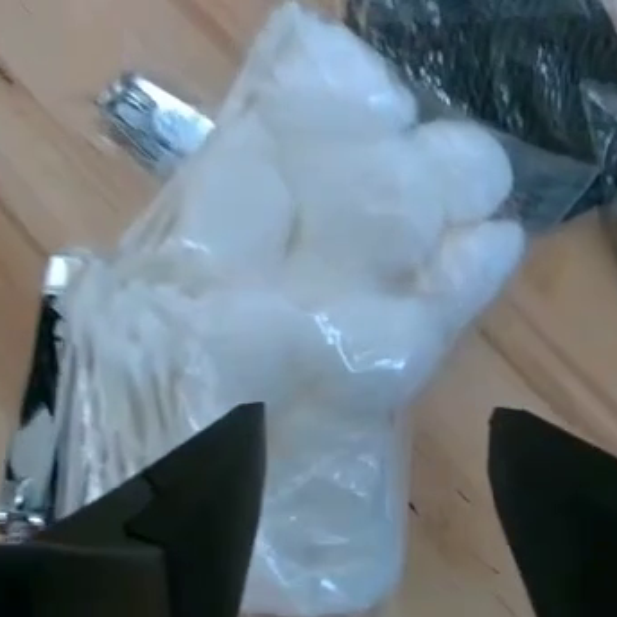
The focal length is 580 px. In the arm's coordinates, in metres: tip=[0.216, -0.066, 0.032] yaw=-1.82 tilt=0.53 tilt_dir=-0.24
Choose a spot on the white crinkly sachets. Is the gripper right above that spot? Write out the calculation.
White crinkly sachets: pixel (321, 269)
Where the gripper would land: (370, 423)
Gap right in the image ≈ -0.011 m
Gap up in the image ≈ 0.033 m
Image right, in the arm's axes = (cos(yaw), sin(yaw)) = (cos(-1.82), sin(-1.82)) = (-0.247, -0.969)
Image up, in the arm's axes = (-sin(yaw), cos(yaw)) = (0.969, -0.247)
Move = gap right × image right + gap up × image up = -0.011 × (-0.247, -0.969) + 0.033 × (0.969, -0.247) = (0.035, 0.003) m
Target = tip + move = (0.216, -0.066) + (0.035, 0.003) = (0.251, -0.063) m
Length of the move = √(0.035² + 0.003²) = 0.035 m
Lined up (within 0.02 m)? 0.035 ≥ 0.02, so no
